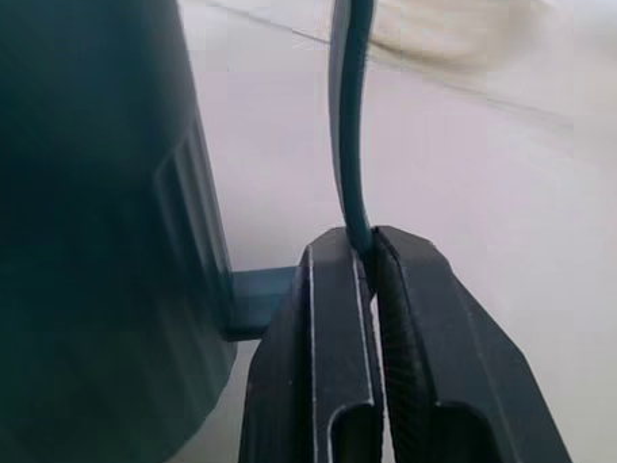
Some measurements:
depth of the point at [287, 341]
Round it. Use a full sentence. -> The picture puts the point at [287, 341] at a depth of 7 cm.
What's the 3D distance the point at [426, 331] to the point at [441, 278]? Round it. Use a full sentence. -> In the real scene, the point at [426, 331] and the point at [441, 278] are separated by 1 cm, point to point.
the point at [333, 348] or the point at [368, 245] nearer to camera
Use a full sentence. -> Between the point at [368, 245] and the point at [333, 348], the nearer to the camera turns out to be the point at [333, 348].
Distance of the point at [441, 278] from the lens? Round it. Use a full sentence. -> The z-distance from the camera to the point at [441, 278] is 7 cm.
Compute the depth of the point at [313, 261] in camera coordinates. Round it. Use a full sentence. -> Looking through the camera, the point at [313, 261] is about 8 cm away.
